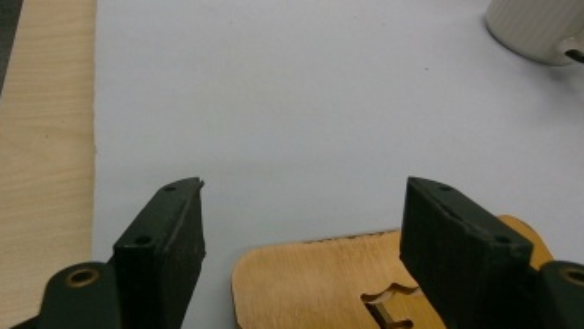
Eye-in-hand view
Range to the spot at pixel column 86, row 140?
19.6 centimetres
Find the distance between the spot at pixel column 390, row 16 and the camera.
30.5 centimetres
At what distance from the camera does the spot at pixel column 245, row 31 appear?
25.4 centimetres
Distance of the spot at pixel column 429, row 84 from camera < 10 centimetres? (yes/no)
no
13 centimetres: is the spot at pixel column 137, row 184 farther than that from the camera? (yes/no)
yes
